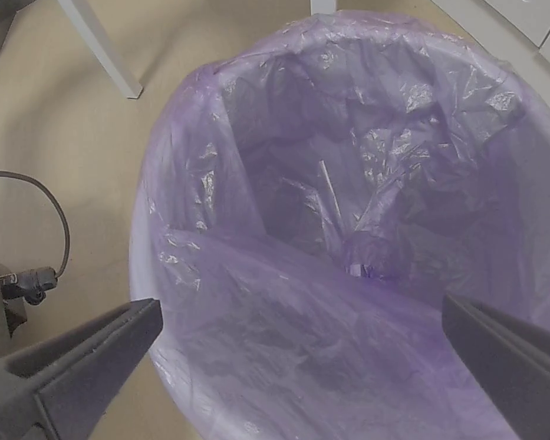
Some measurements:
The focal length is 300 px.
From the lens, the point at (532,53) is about 12.8in away.
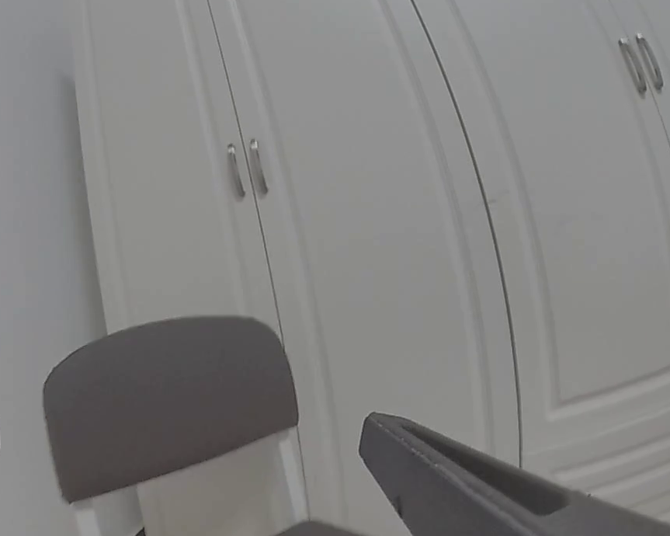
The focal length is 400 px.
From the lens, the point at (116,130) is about 30.8in away.
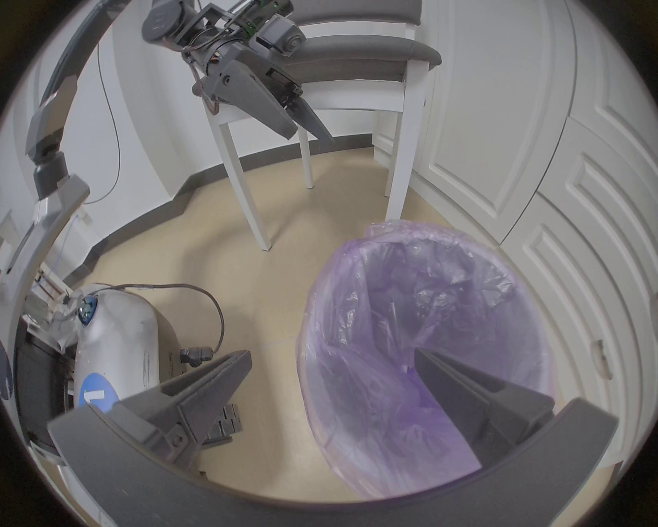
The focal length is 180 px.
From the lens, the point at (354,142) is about 38.8in away.
